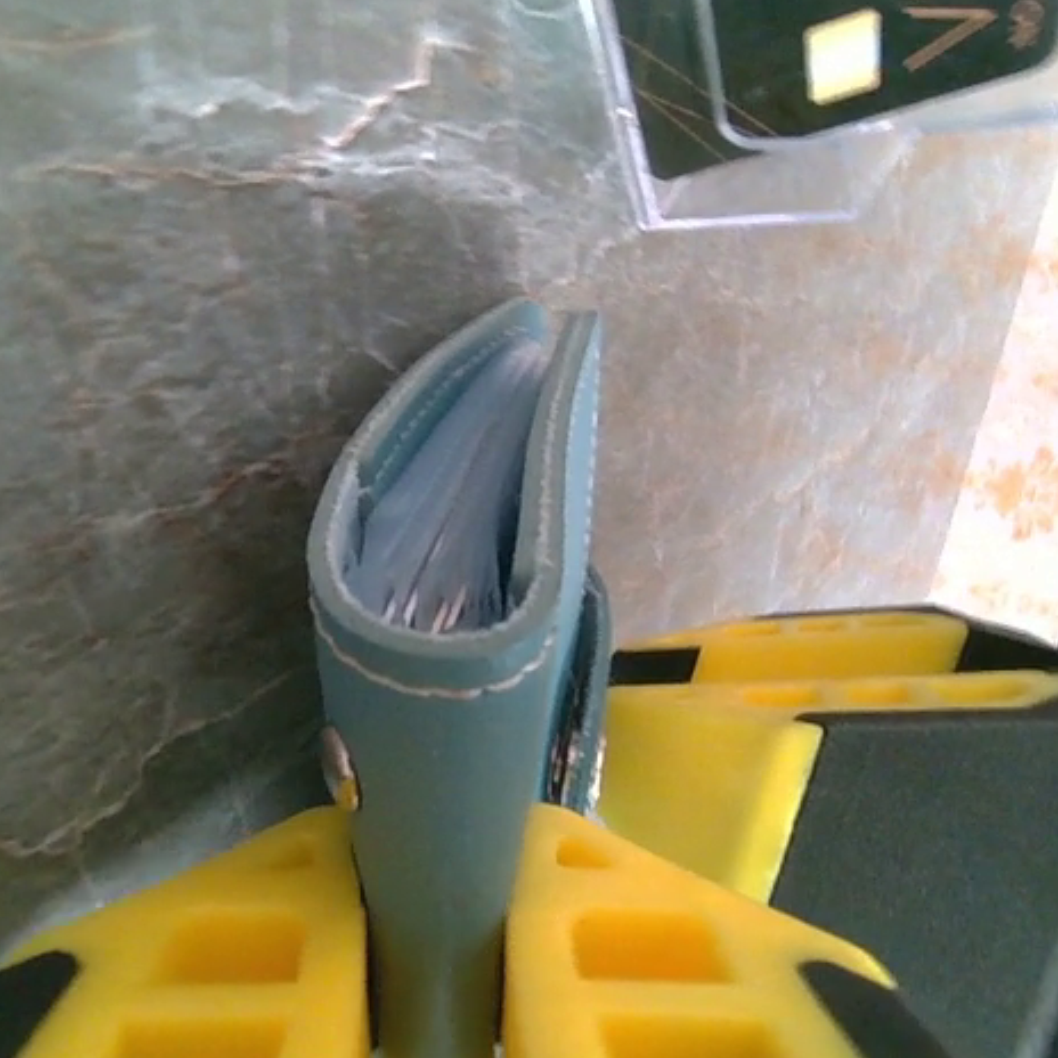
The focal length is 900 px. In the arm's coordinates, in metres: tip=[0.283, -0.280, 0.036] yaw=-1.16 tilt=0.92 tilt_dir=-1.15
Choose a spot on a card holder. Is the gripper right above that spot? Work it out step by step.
Card holder: at (461, 614)
Where the gripper would land: (265, 762)
Error right in the picture: about 0.003 m
Error up in the picture: about 0.029 m
Picture right, in the arm's axes = (cos(yaw), sin(yaw)) = (cos(-1.16), sin(-1.16)) = (0.399, -0.917)
Picture up, in the arm's axes = (-sin(yaw), cos(yaw)) = (0.917, 0.399)
Move = error right * picture right + error up * picture up = 0.003 * (0.399, -0.917) + 0.029 * (0.917, 0.399) = (0.028, 0.009) m
Goal = tip + move = (0.283, -0.280) + (0.028, 0.009) = (0.311, -0.271) m
Distance to move = sqrt(0.028^2 + 0.009^2) = 0.029 m
Lined up (within 0.02 m)? 0.029 >= 0.02, so no
